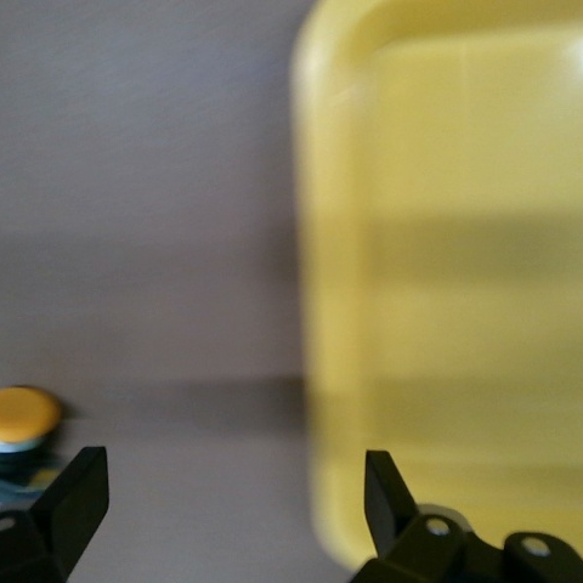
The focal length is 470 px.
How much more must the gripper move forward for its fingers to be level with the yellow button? around 72mm
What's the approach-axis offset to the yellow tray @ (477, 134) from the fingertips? around 42mm
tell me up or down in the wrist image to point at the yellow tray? up
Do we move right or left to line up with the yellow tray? right
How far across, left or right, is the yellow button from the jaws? left by 119mm
